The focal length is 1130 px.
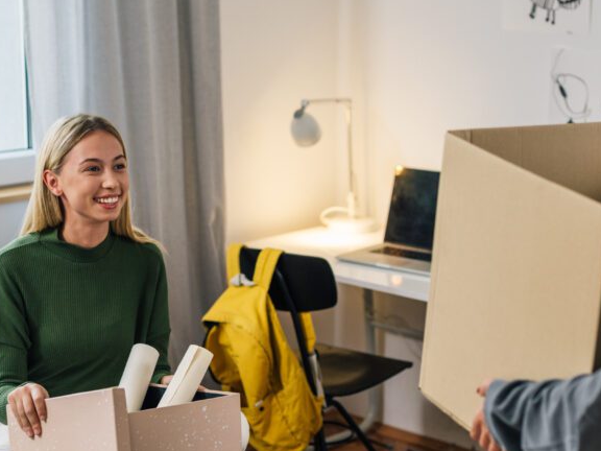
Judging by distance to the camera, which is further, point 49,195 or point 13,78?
point 13,78

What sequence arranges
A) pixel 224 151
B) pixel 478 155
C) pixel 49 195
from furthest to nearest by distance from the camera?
pixel 224 151 → pixel 49 195 → pixel 478 155

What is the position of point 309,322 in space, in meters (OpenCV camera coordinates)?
(0.02, 0.25, 2.96)

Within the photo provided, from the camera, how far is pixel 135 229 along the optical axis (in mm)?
2546

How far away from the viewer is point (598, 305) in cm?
108

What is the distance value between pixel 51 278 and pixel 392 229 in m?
1.44

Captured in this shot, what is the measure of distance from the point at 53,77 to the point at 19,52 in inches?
7.9

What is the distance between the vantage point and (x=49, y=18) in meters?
2.99

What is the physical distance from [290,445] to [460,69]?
1.36m

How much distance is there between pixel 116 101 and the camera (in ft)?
10.2

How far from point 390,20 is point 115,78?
1.08 meters

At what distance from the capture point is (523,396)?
1.14 m

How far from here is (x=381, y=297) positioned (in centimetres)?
375

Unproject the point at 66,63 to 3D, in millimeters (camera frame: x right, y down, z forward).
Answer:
(-622, -431, 3048)

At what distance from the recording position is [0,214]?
3.07 metres

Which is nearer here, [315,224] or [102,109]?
[102,109]

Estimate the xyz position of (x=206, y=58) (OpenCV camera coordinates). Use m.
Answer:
(-0.28, -0.49, 3.37)

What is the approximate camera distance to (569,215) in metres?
1.10

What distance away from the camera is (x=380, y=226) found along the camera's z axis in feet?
12.6

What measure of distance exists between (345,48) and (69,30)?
3.87 feet

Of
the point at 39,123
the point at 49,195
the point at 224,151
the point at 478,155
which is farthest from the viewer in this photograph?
the point at 224,151

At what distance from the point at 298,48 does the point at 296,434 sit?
143cm
